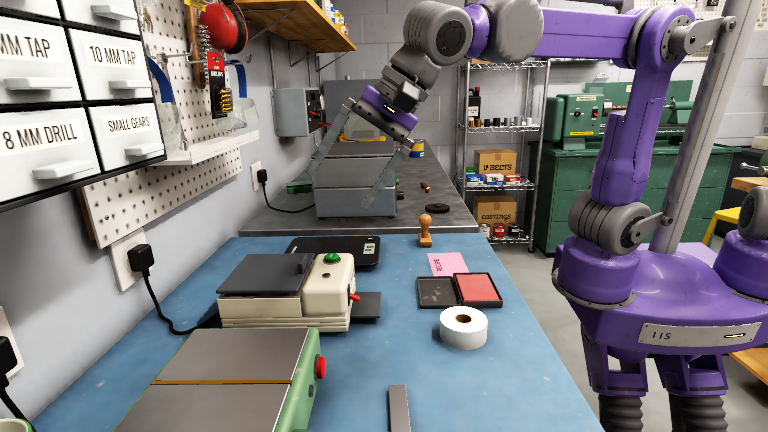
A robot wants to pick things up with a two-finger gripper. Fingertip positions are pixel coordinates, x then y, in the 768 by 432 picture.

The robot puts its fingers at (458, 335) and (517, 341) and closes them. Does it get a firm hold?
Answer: No

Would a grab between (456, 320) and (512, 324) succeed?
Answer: No

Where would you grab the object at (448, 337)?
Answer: [[434, 328], [493, 334]]

